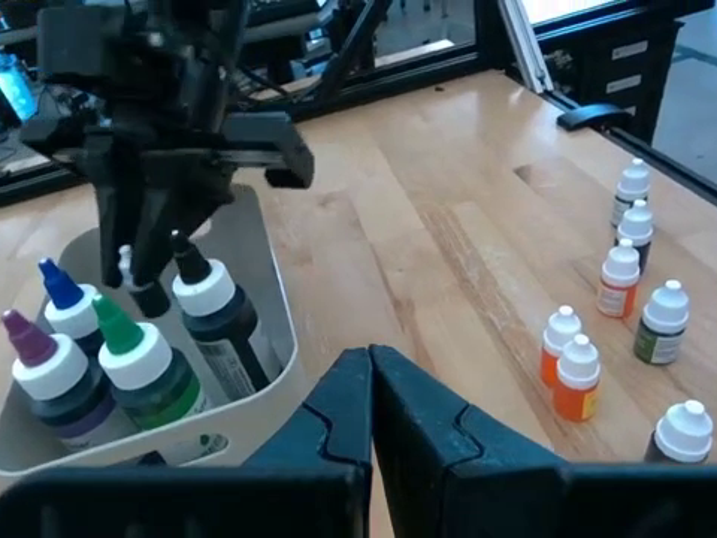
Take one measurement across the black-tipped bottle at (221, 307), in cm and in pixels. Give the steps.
Actual size: about 3.3 cm
Endpoints: (187, 328), (244, 294)
Apparent size = sqrt((244 - 187)^2 + (328 - 294)^2) = 66 px
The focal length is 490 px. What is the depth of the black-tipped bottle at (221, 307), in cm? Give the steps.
Depth = focal length * actual size / apparent size = 490 * 3.3 / 66 = 24.5 cm
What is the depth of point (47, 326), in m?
0.273
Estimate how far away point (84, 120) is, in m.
0.295
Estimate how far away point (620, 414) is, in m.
0.237
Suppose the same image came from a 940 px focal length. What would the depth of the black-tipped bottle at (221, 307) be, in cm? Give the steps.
Depth = focal length * actual size / apparent size = 940 * 3.3 / 66 = 47.0 cm
